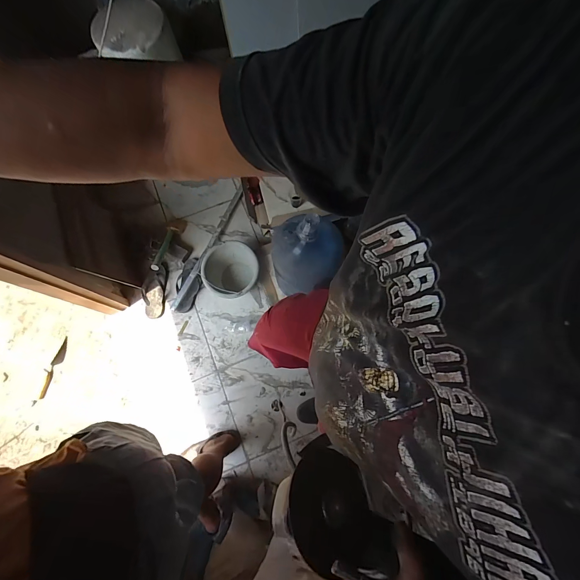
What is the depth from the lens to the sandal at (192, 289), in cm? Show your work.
Opposite edges: (186, 261), (191, 309)
Actual span across the line of sight ~ 23.4 cm
Apparent span = sqrt((191 - 186)**2 + (309 - 261)**2) = 48 px
Focal length ~ 310 px
Distance from the camera = focal length * actual span / apparent span = 310 * 23.4 / 48 = 151.1 cm
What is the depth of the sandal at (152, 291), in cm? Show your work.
Opposite edges: (161, 263), (157, 318)
Actual span across the line of sight ~ 26.9 cm
Apparent span = sqrt((161 - 157)**2 + (318 - 263)**2) = 55 px
Distance from the camera = focal length * actual span / apparent span = 310 * 26.9 / 55 = 151.6 cm
